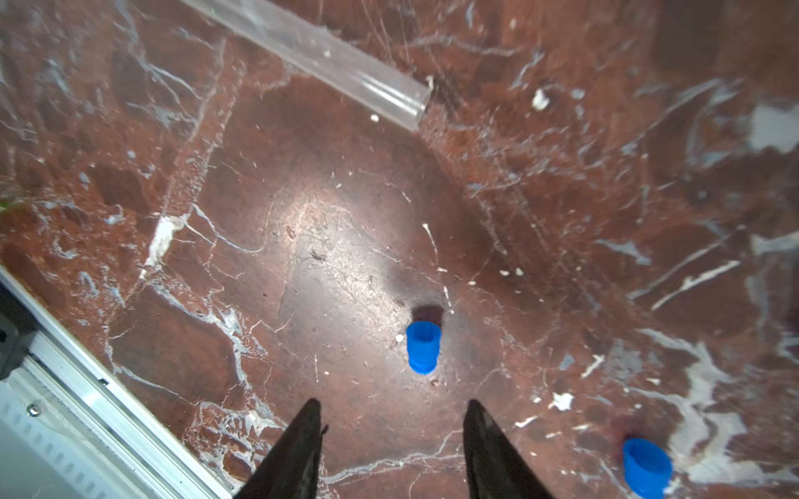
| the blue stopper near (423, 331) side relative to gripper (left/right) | right |
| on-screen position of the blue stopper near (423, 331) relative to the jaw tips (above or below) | above |
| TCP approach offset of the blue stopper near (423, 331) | 0.041 metres |
